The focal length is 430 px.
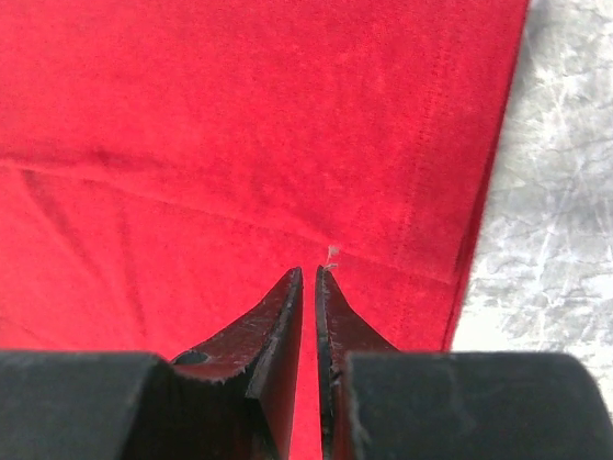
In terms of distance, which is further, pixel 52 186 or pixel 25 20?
pixel 52 186

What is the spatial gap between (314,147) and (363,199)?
0.031m

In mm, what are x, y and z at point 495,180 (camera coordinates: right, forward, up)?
(73, 164, 19)

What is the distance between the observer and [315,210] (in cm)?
20.2

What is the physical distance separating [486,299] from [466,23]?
111 mm

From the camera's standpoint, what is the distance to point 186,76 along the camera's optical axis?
0.669 ft

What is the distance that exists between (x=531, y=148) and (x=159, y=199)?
18.8 cm

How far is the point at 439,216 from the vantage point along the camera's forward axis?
17.5 cm

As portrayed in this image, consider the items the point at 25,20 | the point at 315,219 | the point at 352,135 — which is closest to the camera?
the point at 352,135

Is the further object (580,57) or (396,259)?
(396,259)

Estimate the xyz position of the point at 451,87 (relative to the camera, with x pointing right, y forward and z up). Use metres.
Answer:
(0.053, 0.154, 0.052)

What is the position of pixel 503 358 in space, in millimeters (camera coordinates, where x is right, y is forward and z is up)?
(16, 33, -10)

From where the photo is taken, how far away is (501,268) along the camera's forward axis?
0.176 metres

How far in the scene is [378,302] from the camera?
20.7cm

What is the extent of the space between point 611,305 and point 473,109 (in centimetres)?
9.4

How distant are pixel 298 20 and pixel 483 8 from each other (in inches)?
2.70

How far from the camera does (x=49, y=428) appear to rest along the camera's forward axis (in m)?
0.031

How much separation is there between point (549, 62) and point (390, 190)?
0.242 feet

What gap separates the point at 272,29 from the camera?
17.4cm

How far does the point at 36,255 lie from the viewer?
12.63 inches

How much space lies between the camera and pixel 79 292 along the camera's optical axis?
316 mm

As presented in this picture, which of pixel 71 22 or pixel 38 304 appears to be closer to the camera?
pixel 71 22

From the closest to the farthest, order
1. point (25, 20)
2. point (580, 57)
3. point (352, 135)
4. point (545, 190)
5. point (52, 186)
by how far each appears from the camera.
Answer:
point (580, 57) < point (545, 190) < point (352, 135) < point (25, 20) < point (52, 186)
